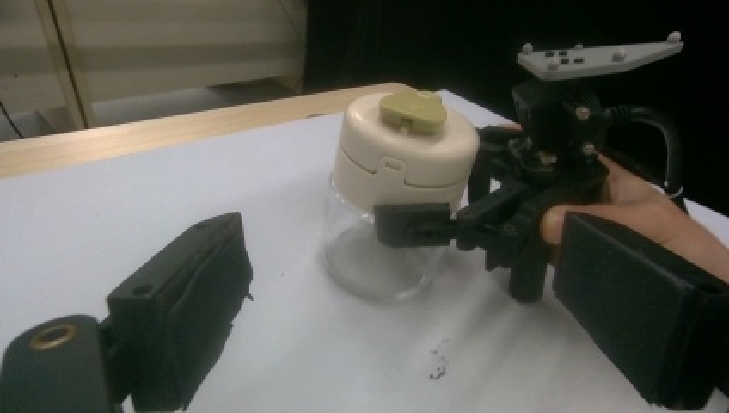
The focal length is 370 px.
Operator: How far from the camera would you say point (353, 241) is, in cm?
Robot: 22.5 centimeters
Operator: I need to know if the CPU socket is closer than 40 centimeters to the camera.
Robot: I'd need a view that shows the CPU socket, and this one doesn't.
